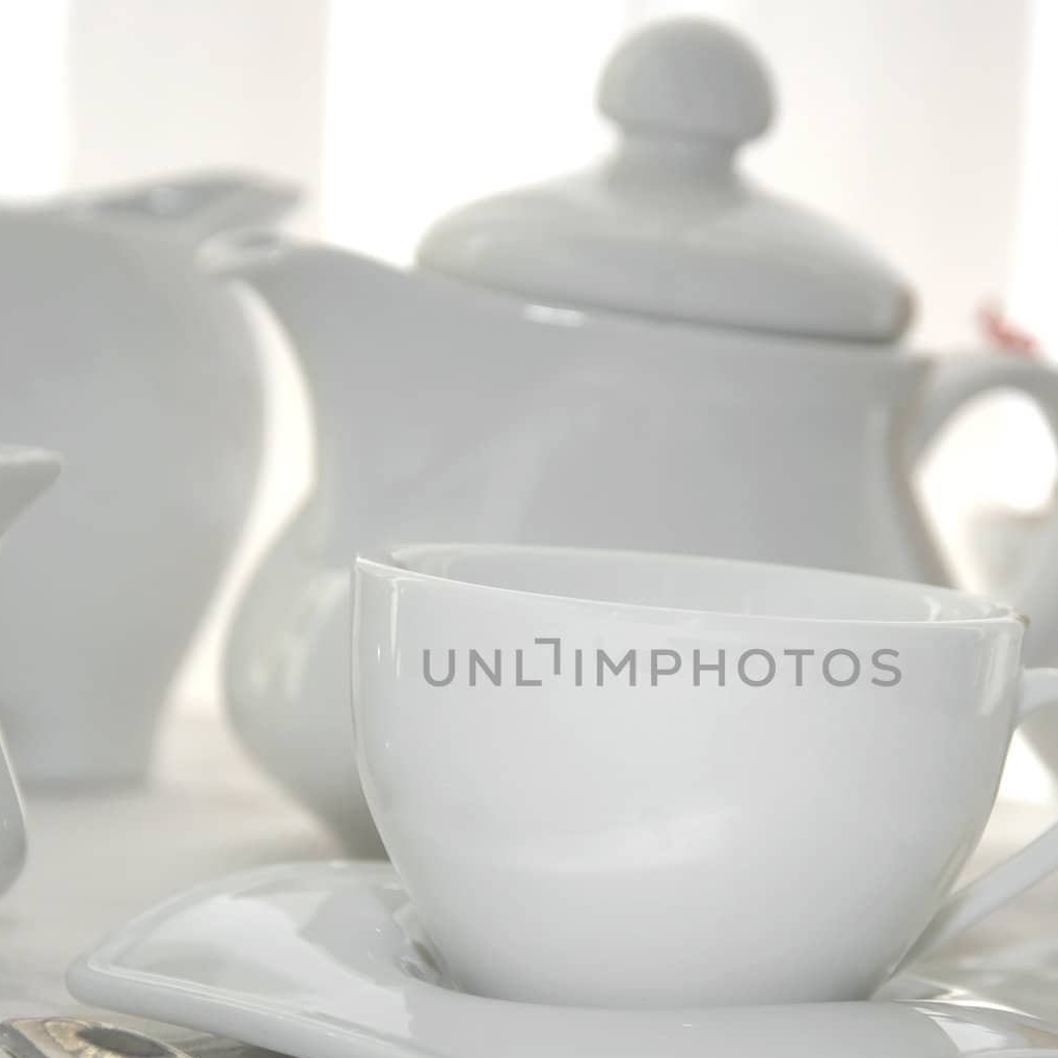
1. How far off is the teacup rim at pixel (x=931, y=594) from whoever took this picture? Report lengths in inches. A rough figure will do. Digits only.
17
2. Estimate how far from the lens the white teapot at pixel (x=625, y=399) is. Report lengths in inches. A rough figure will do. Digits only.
20
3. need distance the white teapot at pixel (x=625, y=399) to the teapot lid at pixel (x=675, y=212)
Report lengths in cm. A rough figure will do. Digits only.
4
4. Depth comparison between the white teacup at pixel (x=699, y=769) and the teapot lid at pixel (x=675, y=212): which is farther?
teapot lid
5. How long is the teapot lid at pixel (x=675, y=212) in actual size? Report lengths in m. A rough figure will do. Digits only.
0.08
